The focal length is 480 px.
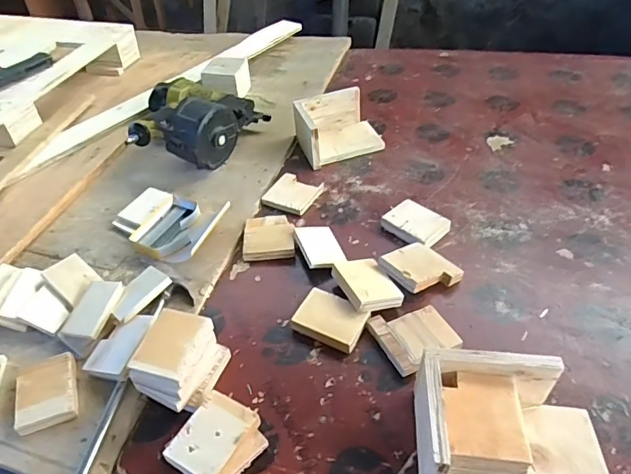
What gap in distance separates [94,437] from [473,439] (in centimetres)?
42.6

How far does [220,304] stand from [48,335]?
0.25 metres

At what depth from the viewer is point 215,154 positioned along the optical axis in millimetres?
914

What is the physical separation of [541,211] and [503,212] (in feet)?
0.20

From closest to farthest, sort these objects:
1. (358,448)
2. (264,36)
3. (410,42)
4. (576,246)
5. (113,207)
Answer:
(358,448) < (576,246) < (113,207) < (264,36) < (410,42)

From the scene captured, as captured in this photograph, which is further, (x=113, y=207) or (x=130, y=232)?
(x=113, y=207)

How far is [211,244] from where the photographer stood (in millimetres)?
797

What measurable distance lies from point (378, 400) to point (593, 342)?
0.29 metres

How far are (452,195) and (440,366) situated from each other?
414 millimetres

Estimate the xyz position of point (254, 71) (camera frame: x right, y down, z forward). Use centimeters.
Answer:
(-15.7, -42.1, 121.5)

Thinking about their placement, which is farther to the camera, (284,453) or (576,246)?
(576,246)

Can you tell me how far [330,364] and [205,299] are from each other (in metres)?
0.22

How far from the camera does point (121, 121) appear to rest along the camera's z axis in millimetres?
1022

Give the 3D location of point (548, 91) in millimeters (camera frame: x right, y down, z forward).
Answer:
(485, -304, 1045)

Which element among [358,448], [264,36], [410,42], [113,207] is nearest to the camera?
[358,448]

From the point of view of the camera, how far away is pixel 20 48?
1108mm

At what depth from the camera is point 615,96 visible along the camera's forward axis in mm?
1018

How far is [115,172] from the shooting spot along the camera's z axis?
0.94 meters

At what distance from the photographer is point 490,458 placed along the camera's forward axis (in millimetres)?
477

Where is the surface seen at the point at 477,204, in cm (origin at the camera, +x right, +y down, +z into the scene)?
(27.5, -5.5, 84.5)

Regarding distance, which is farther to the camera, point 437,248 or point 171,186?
point 171,186

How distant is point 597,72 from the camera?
1.07 meters

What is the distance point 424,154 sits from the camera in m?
0.95
